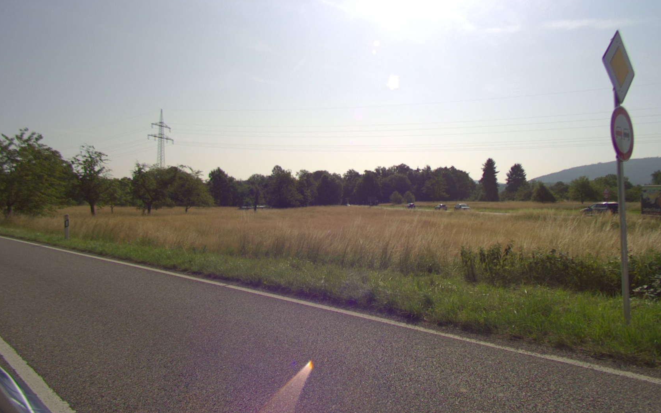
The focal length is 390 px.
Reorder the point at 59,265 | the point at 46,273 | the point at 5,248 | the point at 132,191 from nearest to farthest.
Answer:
the point at 46,273
the point at 59,265
the point at 5,248
the point at 132,191

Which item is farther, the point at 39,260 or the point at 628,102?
the point at 39,260

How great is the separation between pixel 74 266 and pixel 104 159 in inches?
1616

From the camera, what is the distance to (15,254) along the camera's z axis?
35.7 feet

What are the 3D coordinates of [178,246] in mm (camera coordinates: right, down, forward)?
(-4530, 1146, 11738)

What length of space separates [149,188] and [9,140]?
25.1 metres

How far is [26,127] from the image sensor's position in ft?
92.1

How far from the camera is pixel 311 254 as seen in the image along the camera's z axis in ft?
30.3

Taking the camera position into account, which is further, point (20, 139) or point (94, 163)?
point (94, 163)

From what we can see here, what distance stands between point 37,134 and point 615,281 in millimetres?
34869

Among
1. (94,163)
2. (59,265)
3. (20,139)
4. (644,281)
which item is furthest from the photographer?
(94,163)

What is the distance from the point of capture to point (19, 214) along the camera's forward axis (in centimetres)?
2727

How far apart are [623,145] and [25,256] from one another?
43.0 ft

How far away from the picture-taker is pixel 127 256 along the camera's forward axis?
9.92 metres

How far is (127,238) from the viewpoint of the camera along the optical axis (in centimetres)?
1394

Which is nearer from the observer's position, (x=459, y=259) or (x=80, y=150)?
(x=459, y=259)

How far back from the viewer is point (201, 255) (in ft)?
31.7

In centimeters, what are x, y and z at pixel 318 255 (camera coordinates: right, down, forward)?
(-28, 109, 896)

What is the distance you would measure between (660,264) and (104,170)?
162ft

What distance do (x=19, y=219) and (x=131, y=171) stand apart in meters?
26.7

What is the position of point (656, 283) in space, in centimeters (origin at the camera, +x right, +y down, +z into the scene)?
(478, 109, 576)

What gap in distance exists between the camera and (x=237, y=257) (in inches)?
394

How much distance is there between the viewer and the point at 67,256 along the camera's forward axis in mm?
10417
